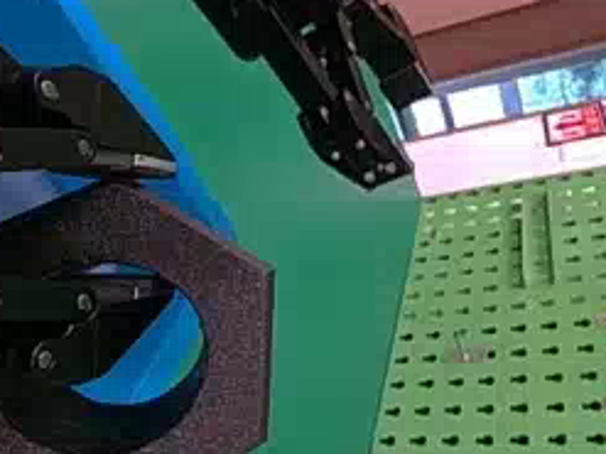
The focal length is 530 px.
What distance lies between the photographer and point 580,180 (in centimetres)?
105.7

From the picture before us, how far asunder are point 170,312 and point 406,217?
2.678 ft

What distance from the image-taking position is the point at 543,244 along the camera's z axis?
0.967m

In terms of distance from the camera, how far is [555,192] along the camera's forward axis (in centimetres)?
105.9

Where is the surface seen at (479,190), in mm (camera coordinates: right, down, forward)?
(408, -85, 1181)

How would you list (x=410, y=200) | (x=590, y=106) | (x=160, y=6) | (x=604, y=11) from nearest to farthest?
(x=160, y=6) → (x=410, y=200) → (x=590, y=106) → (x=604, y=11)

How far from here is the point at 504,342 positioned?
0.837 m

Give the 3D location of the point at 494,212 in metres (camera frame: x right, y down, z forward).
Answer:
(0.415, -0.032, 1.103)

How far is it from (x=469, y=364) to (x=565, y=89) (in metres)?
3.702

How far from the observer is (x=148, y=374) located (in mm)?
334

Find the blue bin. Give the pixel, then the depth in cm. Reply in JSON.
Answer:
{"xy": [72, 1], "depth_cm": 33.2}

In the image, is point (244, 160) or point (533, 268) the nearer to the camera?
point (244, 160)

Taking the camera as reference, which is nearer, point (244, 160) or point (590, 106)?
point (244, 160)

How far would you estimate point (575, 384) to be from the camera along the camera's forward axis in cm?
72.6

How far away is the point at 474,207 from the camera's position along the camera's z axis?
3.752 feet

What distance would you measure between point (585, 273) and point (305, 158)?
52.9 cm

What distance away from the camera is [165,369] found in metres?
0.344

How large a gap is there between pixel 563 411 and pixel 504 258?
0.344 metres

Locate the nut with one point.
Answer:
[234,357]
